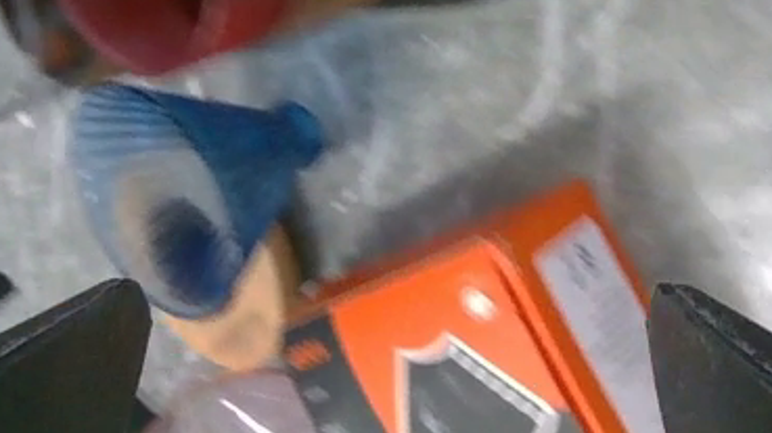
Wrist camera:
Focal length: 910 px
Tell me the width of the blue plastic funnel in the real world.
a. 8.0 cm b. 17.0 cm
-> a. 8.0 cm
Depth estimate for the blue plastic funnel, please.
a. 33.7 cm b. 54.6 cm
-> a. 33.7 cm
